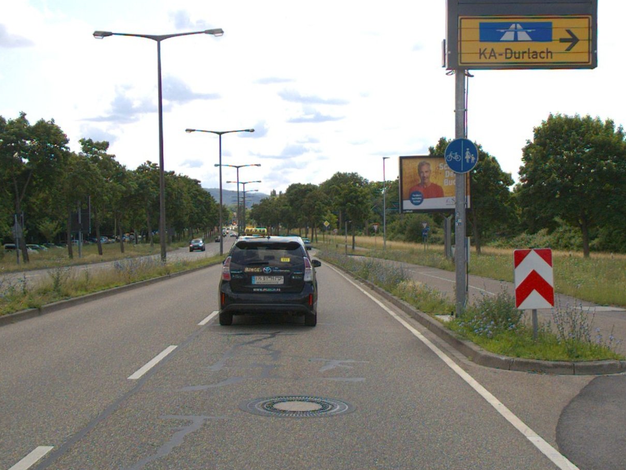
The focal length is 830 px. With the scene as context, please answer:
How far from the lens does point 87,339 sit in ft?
42.7

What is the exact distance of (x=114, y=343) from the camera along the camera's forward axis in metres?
12.4

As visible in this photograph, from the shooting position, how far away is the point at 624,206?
223 feet

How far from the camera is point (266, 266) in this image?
44.5ft

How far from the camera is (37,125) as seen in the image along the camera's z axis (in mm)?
57557

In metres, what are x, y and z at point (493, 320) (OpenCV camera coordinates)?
(2.48, 1.11, 11.44)

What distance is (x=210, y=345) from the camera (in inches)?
486

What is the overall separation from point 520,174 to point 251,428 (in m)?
70.9

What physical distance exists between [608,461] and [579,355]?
15.0ft

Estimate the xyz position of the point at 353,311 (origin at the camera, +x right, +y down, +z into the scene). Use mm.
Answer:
(908, 1622, 18611)

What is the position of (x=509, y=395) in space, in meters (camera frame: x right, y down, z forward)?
(2.01, 1.56, 8.48)

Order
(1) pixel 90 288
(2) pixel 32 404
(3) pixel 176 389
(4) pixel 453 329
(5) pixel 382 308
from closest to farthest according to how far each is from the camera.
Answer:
(2) pixel 32 404
(3) pixel 176 389
(4) pixel 453 329
(5) pixel 382 308
(1) pixel 90 288

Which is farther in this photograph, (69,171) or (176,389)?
(69,171)

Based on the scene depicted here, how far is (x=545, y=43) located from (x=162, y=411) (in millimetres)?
9926

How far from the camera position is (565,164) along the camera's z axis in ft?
229

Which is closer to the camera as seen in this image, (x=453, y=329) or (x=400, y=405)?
(x=400, y=405)

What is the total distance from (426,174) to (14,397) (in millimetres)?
36248

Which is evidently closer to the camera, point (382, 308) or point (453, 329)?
point (453, 329)

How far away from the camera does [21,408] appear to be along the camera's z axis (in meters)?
7.60

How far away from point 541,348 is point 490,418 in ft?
11.2

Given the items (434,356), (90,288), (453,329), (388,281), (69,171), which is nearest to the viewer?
(434,356)

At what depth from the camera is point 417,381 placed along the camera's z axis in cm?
924

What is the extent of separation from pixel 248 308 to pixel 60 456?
7.87 meters
